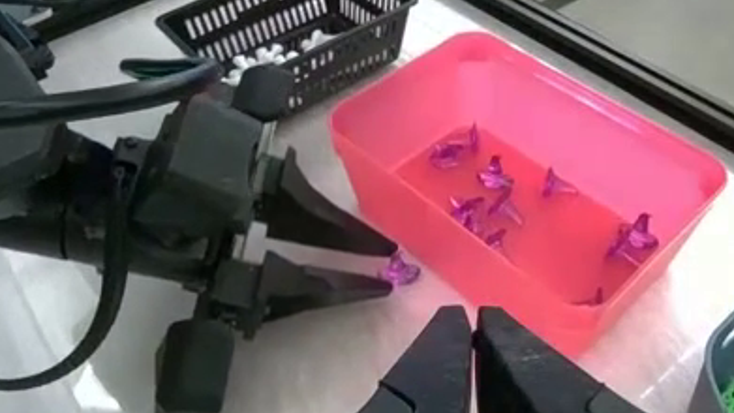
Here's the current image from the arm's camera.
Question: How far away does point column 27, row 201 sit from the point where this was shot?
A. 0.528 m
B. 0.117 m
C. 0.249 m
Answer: C. 0.249 m

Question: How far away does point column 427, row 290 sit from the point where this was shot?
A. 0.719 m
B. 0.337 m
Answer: B. 0.337 m

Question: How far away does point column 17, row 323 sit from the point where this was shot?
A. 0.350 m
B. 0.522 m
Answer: A. 0.350 m

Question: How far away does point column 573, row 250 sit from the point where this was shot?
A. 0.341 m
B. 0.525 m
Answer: A. 0.341 m

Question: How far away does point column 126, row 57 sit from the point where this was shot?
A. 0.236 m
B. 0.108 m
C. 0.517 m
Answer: C. 0.517 m

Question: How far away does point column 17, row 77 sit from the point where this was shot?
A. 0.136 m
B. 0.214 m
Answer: B. 0.214 m

